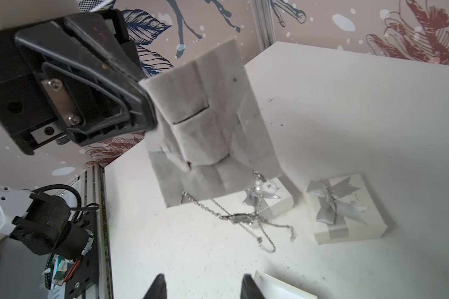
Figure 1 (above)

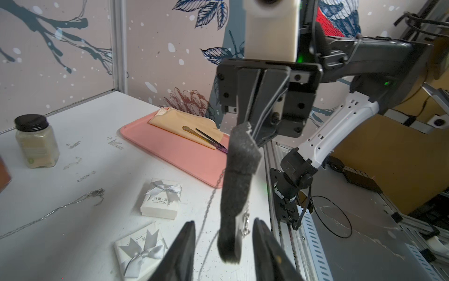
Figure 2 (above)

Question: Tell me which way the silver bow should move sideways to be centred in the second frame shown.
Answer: right

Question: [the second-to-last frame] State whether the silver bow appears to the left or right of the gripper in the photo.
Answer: right

